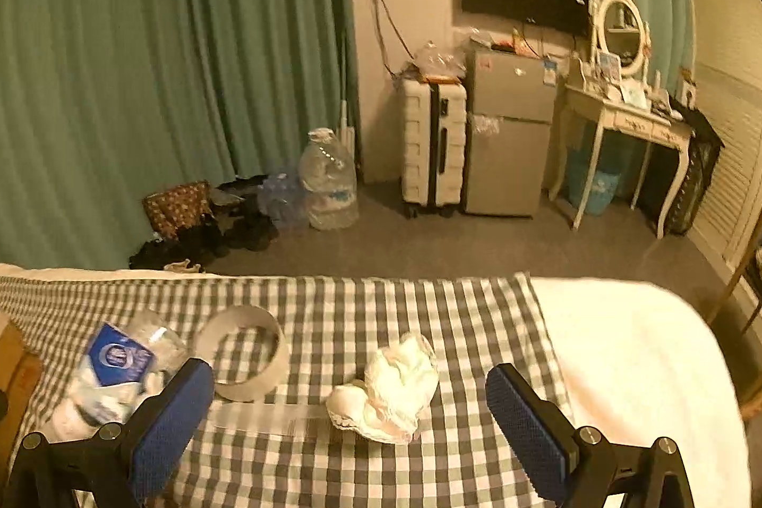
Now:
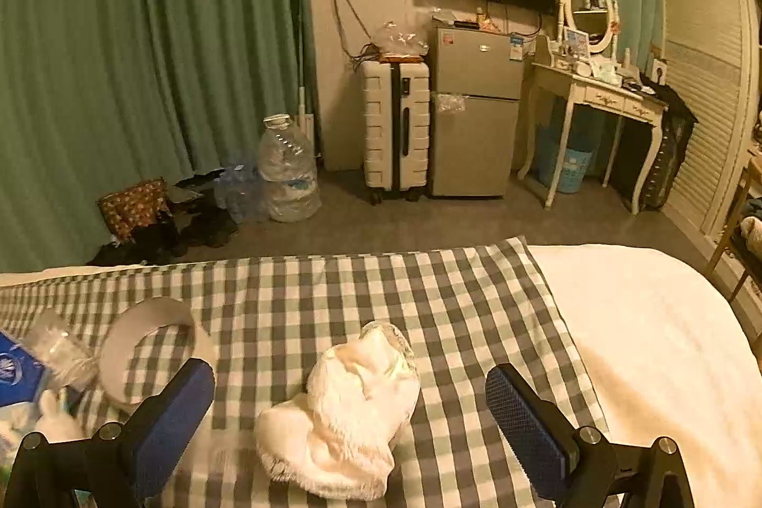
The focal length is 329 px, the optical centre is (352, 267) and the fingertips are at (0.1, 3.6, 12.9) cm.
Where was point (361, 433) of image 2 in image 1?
[398, 404]
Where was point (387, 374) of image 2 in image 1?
[416, 369]
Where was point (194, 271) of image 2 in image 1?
[269, 285]
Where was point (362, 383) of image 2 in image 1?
[400, 374]
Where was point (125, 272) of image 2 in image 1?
[205, 281]
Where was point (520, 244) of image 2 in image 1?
[524, 279]
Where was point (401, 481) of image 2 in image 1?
[420, 443]
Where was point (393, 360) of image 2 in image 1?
[421, 359]
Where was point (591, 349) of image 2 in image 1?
[569, 363]
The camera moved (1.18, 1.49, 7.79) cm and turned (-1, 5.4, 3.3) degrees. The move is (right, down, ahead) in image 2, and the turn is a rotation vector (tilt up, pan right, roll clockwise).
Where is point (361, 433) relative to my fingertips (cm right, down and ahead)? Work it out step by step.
In image 1: (398, 404)
Lens distortion: large, but it has little effect on this depth
Corrected for the turn = (398, 404) rotated by (1, -5.4, -3.3) degrees = (374, 394)
Shift in y = 394 - 433 = -39 px
Pixels from centre = 394 - 267 = 127 px
Depth = (focal length * move down - pixels from centre * move ahead) / shift = (329 * 1.49 - 127 * 7.79) / (-39) = (490.21 - 989.33) / (-39) = -499.12 / (-39) = 12.8 cm
Right of the camera: about 0.4 cm
Down from the camera: about 7.1 cm
Offset = (right, down, depth) - fingertips = (0.4, 7.1, 12.8) - (0.1, 3.6, 12.9) = (0.3, 3.5, -0.1) cm
Between the fingers? no
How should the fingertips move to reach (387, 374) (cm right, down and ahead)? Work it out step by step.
In image 1: (416, 369)
Lens distortion: too large to triangulate
Estimated depth: about 14.9 cm
Right of the camera: about 1.7 cm
Down from the camera: about 5.0 cm
Offset = (right, down, depth) - fingertips = (1.7, 5.0, 14.9) - (0.1, 3.6, 12.9) = (1.6, 1.4, 2.0) cm
Between the fingers? no
